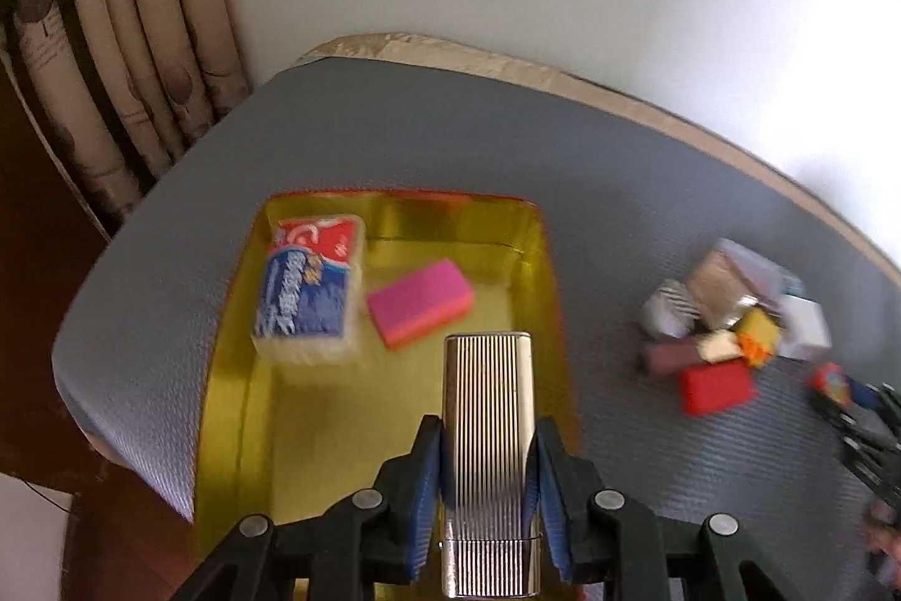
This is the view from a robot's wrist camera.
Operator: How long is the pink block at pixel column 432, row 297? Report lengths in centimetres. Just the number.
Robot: 6.7
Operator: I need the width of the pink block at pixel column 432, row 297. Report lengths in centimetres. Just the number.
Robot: 4.0
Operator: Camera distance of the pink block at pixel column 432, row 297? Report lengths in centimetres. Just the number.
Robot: 25.3
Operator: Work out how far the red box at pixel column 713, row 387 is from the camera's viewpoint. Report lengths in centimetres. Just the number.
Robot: 26.4
